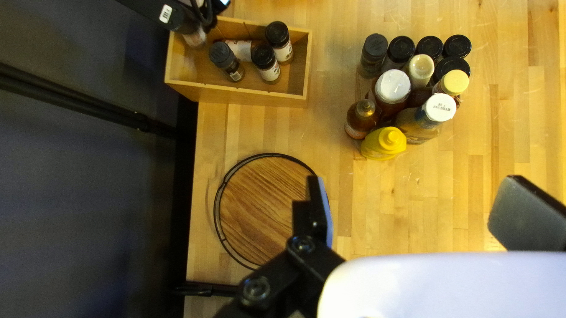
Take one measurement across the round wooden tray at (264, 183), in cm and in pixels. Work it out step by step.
True size ≈ 24.1 cm
Edge pixels: (235, 260), (277, 153)
Size in pixels = √((277 − 235)² + (260 − 153)²) = 115 px
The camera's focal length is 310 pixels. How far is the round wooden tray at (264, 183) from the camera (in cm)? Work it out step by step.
Distance from the camera = focal length × true size ÷ size in pixels = 310 × 24.1 ÷ 115 = 65.0 cm
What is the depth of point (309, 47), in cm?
62.3
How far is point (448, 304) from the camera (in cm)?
6.8
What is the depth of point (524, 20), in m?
0.63
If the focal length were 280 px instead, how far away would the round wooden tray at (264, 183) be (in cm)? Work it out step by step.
Distance from the camera = focal length × true size ÷ size in pixels = 280 × 24.1 ÷ 115 = 58.7 cm
